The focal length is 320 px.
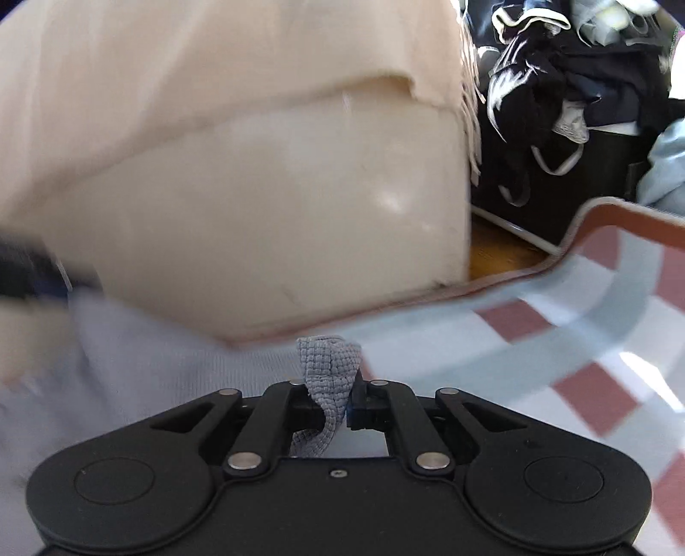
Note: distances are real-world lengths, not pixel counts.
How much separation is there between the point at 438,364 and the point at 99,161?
1.265 ft

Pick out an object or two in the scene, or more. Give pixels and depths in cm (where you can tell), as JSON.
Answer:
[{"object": "grey knit garment", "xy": [330, 364]}, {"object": "beige cushion", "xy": [278, 205], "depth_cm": 33.0}, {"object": "checked cloth", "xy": [599, 325], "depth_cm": 25.4}]

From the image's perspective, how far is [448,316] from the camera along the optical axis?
1.044 ft

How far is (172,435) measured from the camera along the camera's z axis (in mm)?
61

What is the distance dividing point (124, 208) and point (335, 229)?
0.236 m

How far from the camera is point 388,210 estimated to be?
0.353 meters

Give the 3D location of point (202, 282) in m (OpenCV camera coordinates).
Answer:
(-0.155, -0.017, 0.339)

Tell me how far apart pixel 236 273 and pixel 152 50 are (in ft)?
0.874

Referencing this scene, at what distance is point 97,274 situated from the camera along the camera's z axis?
29.3 cm

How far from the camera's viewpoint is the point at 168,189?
286mm

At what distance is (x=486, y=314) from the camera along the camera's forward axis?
12.27 inches

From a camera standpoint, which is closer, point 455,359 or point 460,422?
point 460,422

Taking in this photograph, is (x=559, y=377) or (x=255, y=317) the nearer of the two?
(x=559, y=377)

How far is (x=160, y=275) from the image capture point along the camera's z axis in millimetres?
321

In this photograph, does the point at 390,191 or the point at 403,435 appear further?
the point at 390,191

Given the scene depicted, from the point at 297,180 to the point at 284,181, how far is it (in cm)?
1.4

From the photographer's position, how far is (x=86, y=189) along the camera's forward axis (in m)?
0.252

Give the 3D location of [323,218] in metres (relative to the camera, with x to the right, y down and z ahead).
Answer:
(-0.020, -0.087, 0.346)
